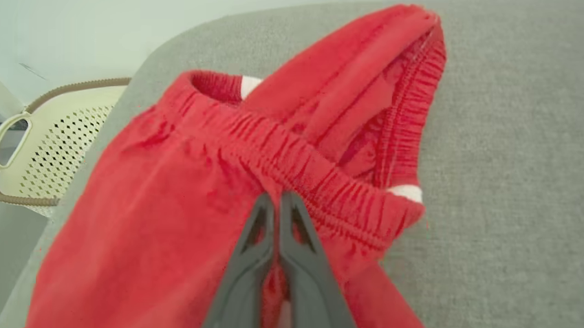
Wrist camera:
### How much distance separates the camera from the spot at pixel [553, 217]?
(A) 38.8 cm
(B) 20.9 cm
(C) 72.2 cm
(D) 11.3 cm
D

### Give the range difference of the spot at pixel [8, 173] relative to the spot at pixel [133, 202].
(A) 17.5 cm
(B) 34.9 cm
B

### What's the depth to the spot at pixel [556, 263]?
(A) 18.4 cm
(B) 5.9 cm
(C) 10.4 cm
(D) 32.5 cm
C

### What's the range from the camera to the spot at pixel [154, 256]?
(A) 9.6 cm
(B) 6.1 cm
A

